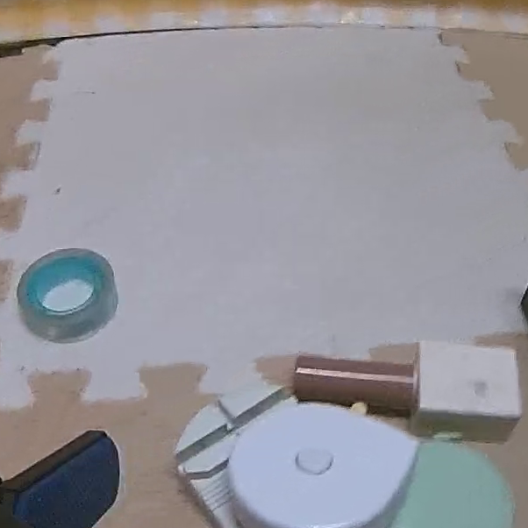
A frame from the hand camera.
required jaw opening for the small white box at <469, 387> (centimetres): 3.8
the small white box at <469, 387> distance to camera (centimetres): 23.4
